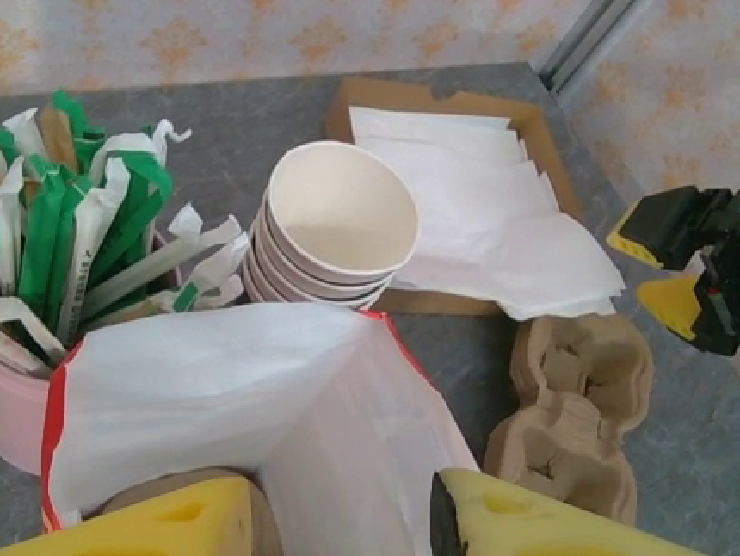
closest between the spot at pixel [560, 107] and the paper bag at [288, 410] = paper bag at [288, 410]
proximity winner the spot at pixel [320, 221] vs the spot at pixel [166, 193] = spot at pixel [166, 193]
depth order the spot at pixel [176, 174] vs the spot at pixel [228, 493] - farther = spot at pixel [176, 174]
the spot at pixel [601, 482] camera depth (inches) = 19.7
